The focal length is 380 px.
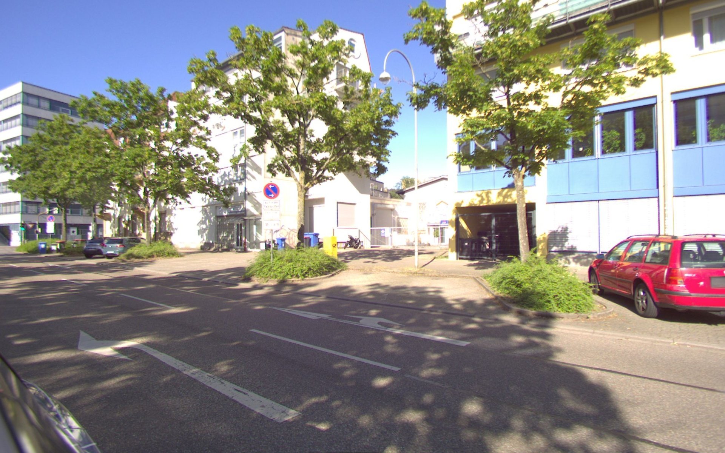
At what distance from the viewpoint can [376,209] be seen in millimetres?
38010

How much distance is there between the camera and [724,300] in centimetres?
574

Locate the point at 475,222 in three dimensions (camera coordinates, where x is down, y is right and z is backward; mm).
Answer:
(-164, 6201, -19696)

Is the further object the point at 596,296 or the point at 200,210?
the point at 200,210

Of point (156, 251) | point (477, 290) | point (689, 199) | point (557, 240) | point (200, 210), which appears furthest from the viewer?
point (200, 210)

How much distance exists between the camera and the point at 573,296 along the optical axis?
697cm

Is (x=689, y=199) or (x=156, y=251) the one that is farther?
(x=156, y=251)

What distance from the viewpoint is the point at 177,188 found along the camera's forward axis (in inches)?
896

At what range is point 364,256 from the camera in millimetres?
22531

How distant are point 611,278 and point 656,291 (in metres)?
1.84

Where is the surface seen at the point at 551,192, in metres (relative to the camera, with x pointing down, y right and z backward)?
(-1.29, 7.97, -15.44)

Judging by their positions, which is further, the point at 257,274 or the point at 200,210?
the point at 200,210

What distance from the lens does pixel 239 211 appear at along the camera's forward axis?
30352mm

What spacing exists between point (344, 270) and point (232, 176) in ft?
62.5

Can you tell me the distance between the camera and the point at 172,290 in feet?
36.6

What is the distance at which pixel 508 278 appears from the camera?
30.8ft

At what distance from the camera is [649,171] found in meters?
13.4

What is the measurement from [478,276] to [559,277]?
4787mm

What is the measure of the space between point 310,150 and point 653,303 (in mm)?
12346

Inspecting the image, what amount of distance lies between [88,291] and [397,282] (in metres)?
9.06

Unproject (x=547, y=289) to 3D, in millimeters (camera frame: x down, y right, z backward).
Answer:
(1210, 3703, -7332)

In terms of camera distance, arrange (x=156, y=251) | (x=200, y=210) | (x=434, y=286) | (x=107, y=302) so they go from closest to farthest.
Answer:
(x=107, y=302)
(x=434, y=286)
(x=156, y=251)
(x=200, y=210)

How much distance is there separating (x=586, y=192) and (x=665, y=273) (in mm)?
9254
